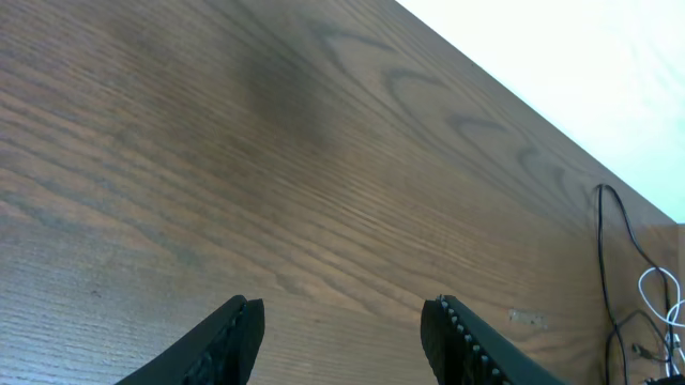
camera depth of pixel (37, 52): 23 cm
pixel (475, 114) camera depth: 45 cm
pixel (209, 96) depth: 28 cm
pixel (102, 247) distance from lens: 23 cm
measured depth of pixel (290, 176): 31 cm
viewer distance to pixel (459, 293): 39 cm
3D dist pixel (651, 160) to pixel (459, 293): 45 cm
